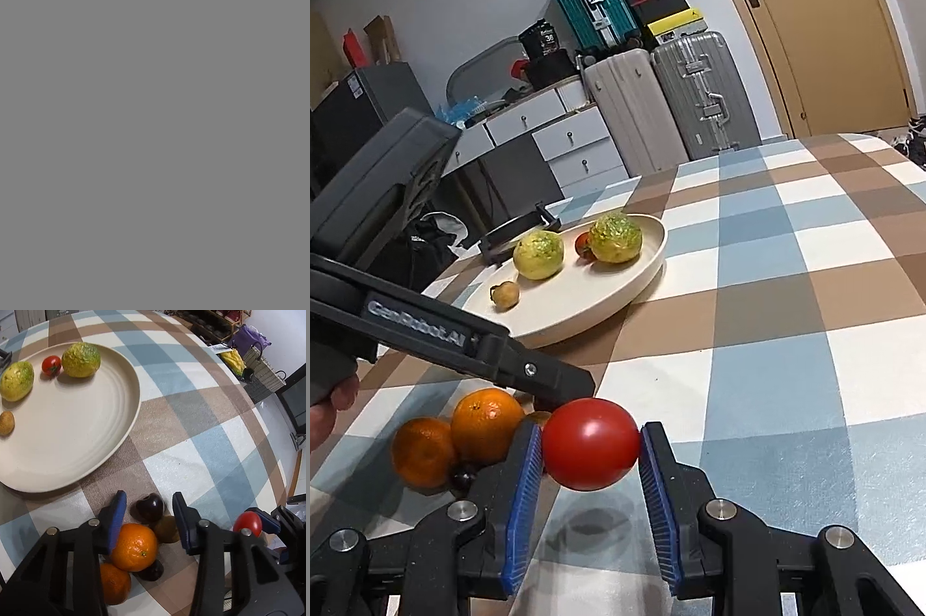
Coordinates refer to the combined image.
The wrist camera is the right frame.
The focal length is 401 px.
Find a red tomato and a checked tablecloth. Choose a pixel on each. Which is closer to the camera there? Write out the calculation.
Red tomato: pixel (590, 443), depth ≈ 11.5 cm
Checked tablecloth: pixel (863, 304), depth ≈ 19.7 cm
Comparison: 11.5 < 19.7
Closer to the camera: red tomato
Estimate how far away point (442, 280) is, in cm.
64.4
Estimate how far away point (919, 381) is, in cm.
13.9
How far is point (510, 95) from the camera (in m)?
2.030
